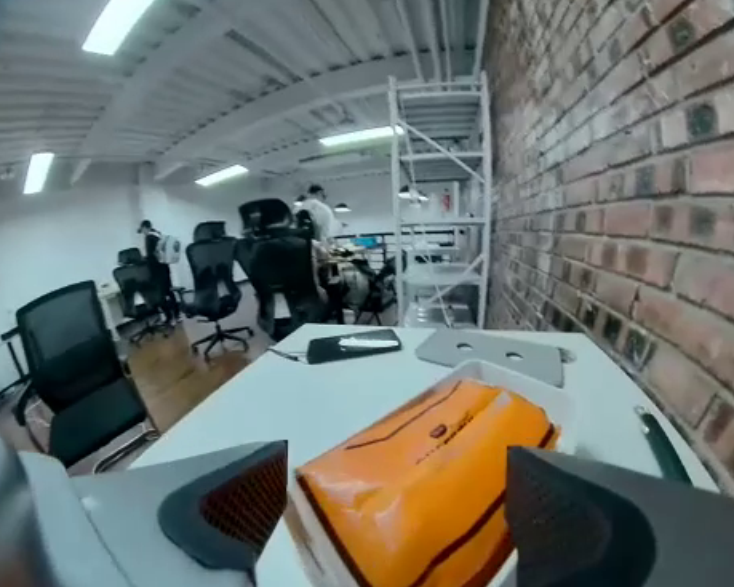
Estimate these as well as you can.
**Can you tell how far the orange tissue pack at (430, 496) is from the camera? Use a full sentence.**
Measured from the camera, the orange tissue pack at (430, 496) is 8.1 cm away.

**Say how far the spot at pixel (542, 523) is from the orange tissue pack at (430, 496). Use a full sentence.**
The spot at pixel (542, 523) and the orange tissue pack at (430, 496) sit about 5.5 cm from each other.

**Quick one: depth of the spot at pixel (277, 467)? Use a full sentence.**
Seen from the camera, the spot at pixel (277, 467) lies at a depth of 6.5 cm.

